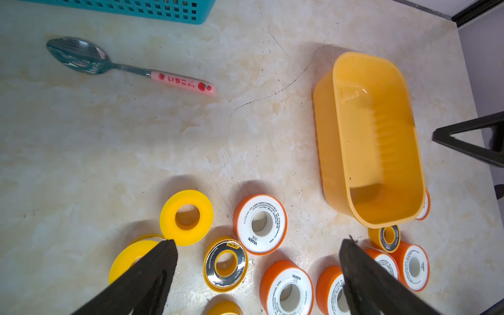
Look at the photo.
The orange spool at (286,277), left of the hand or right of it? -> Right, that's it.
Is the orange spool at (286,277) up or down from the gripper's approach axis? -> It's down in the gripper's frame.
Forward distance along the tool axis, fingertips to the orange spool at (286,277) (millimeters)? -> The orange spool at (286,277) is 74 millimeters ahead.
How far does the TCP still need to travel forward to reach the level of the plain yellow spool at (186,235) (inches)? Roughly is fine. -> 3 inches in the pointing direction.
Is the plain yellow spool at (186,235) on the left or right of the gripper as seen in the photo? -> I'm going with left.
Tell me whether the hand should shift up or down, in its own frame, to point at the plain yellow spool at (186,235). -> Shift down.
